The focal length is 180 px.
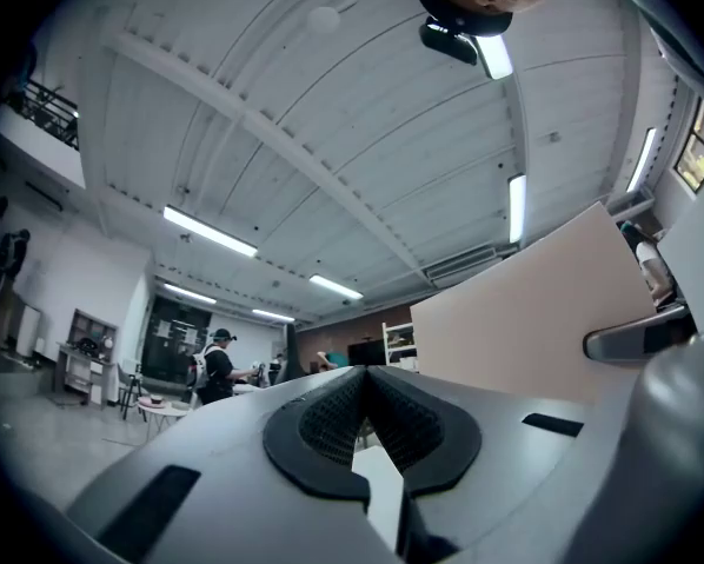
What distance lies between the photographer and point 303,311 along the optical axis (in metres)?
5.397

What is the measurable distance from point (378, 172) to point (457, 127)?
0.936m

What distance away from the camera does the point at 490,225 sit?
2.376 meters

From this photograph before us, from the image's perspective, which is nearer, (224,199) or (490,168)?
(490,168)

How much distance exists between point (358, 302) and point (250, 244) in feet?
10.315

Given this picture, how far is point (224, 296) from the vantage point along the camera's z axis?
13.426 feet

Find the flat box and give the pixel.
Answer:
(533, 310)

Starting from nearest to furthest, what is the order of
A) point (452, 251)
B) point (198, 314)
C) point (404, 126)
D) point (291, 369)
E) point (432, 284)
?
point (291, 369) → point (404, 126) → point (452, 251) → point (432, 284) → point (198, 314)

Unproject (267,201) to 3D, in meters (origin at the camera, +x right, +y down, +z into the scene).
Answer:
(-1.056, -0.988, 1.992)

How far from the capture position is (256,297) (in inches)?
180.54

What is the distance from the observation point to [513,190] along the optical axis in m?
1.325

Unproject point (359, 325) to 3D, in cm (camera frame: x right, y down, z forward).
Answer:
(20.6, 120.5, 482.0)

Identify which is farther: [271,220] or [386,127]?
[271,220]

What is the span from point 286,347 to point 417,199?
2210 mm

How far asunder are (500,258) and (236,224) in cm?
452.4

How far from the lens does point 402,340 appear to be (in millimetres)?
3387

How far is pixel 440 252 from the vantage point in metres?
3.060

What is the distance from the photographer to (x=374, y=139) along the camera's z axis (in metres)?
1.398
